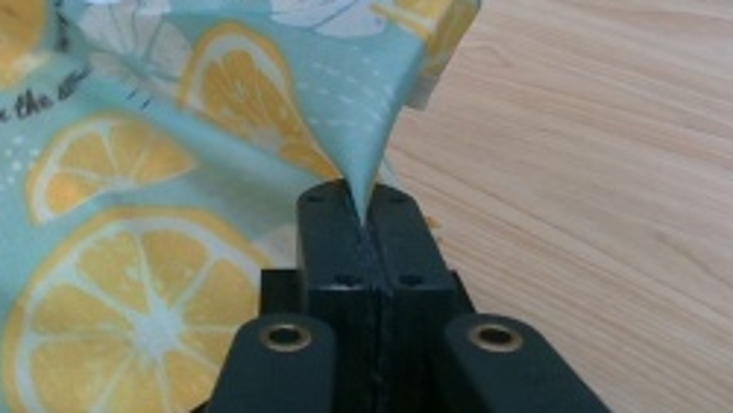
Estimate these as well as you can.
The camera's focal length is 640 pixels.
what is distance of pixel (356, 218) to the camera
The camera is 0.102 meters from pixel (356, 218).
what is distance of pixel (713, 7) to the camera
The camera is 0.282 meters from pixel (713, 7).
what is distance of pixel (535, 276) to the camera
The camera is 0.200 meters from pixel (535, 276).
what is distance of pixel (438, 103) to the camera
The camera is 0.242 meters from pixel (438, 103).
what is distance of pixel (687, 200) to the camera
The camera is 0.220 meters from pixel (687, 200).
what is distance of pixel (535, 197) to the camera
The camera is 0.218 meters from pixel (535, 197).
